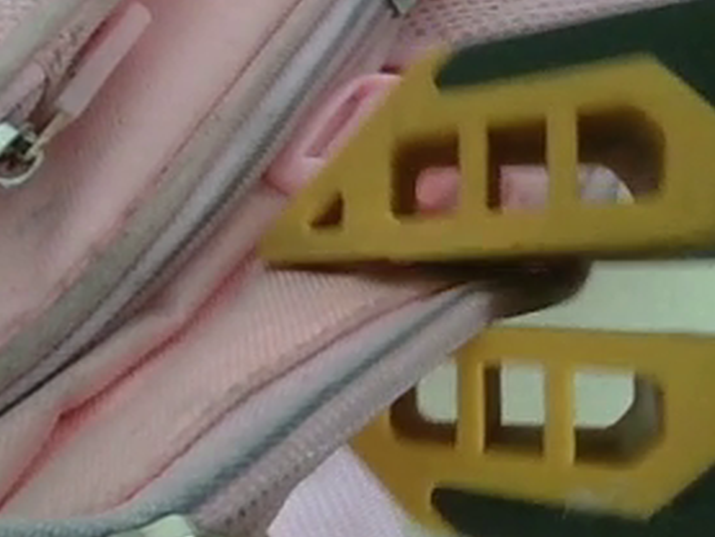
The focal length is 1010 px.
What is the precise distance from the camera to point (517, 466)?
4.75 inches

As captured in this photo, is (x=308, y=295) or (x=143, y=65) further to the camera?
(x=143, y=65)

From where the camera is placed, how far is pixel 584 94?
11.8 cm

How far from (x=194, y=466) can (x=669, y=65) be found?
0.07 meters

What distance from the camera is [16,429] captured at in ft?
0.38

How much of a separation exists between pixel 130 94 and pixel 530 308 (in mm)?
63

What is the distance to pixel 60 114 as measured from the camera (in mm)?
129

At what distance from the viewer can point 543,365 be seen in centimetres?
12.0

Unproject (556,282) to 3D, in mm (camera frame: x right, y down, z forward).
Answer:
(24, 2, 129)

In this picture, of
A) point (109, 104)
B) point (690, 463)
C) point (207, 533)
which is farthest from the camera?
point (109, 104)

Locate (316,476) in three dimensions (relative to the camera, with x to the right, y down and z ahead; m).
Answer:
(-0.009, 0.045, 0.219)

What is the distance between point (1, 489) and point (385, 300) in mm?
50

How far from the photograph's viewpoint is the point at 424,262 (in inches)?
4.98

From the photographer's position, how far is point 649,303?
299 mm

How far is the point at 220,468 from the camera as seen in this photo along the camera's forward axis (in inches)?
3.43

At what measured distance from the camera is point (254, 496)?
88 mm

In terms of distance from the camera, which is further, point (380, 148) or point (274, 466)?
point (380, 148)

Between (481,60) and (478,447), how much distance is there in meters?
0.05

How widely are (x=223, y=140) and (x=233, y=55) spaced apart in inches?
0.64

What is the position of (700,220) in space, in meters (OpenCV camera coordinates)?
(0.035, -0.005, 0.112)

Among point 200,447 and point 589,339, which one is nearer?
point 200,447

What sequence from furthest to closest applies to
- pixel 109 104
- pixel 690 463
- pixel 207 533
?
pixel 109 104 → pixel 690 463 → pixel 207 533
